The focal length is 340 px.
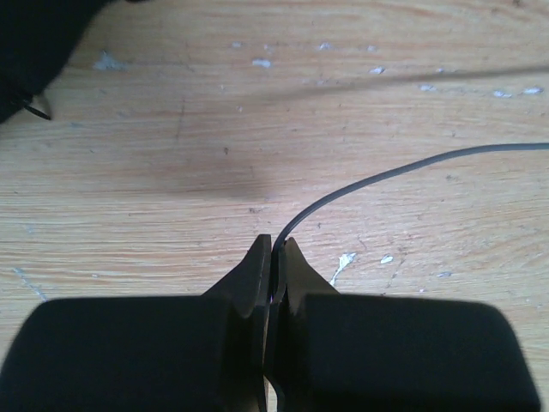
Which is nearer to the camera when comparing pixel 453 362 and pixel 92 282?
pixel 453 362

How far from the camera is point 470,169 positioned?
175 mm

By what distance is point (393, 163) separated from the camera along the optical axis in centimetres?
17.1

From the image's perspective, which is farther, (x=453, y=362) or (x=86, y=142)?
(x=86, y=142)

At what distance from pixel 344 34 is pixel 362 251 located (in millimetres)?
111

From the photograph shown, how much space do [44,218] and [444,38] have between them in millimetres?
211

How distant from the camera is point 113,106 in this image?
0.493 ft

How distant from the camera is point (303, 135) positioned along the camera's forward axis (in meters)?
0.16

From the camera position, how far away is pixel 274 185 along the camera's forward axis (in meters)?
0.17

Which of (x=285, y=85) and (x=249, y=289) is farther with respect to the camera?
(x=285, y=85)

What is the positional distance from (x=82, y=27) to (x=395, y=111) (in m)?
0.14

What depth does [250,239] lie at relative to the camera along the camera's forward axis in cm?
18.1

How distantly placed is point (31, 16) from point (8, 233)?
10.7 cm

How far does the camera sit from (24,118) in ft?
0.49

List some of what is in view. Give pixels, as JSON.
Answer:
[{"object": "black wire", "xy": [386, 174]}]

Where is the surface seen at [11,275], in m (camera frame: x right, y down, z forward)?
(-0.142, 0.037, 0.178)

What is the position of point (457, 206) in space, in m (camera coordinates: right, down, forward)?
(0.100, 0.000, 0.183)

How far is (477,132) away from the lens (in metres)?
0.17
